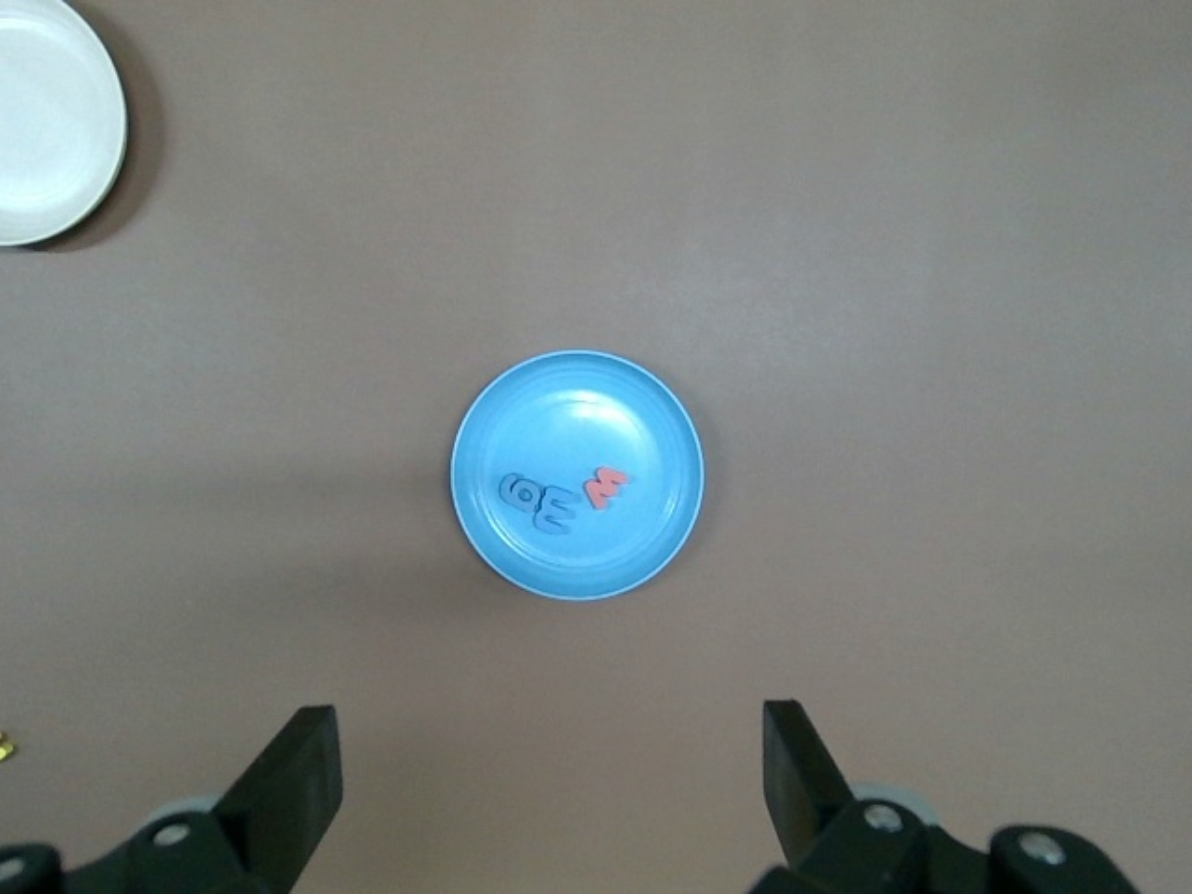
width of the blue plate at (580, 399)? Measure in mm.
Close to 200 millimeters.
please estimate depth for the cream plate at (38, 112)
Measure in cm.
Depth: 56.1 centimeters.
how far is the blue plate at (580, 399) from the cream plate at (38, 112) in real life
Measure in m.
It comes to 0.481 meters.
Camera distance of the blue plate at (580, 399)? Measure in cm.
Roughly 57.2 centimeters.
